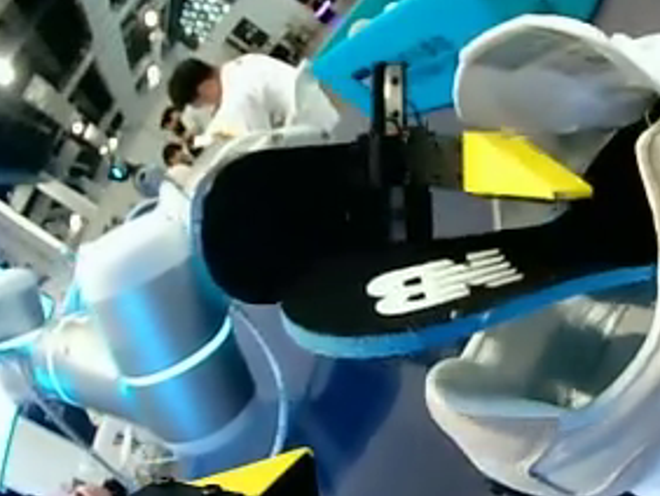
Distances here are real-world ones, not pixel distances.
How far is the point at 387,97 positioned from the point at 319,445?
1.078 ft

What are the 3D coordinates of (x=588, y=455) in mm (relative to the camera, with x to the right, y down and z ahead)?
(79, 67, 131)

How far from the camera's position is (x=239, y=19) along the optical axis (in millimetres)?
7181

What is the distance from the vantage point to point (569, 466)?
0.133 m

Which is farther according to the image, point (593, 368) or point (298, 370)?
point (298, 370)

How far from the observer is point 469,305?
0.119 m

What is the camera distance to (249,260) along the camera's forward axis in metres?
0.210

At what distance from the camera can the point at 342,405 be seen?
42.4 centimetres

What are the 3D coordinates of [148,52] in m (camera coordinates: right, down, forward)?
(-3.153, -3.071, 7.226)

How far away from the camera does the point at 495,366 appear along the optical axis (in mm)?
179

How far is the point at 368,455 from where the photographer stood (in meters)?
0.359

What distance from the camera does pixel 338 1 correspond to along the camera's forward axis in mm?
6879

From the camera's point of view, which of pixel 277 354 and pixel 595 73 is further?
pixel 277 354

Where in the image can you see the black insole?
[394,270]

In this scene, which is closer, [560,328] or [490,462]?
[490,462]

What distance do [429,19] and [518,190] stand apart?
0.341 m

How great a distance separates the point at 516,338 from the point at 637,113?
0.348ft

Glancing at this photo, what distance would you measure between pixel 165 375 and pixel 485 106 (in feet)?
0.879
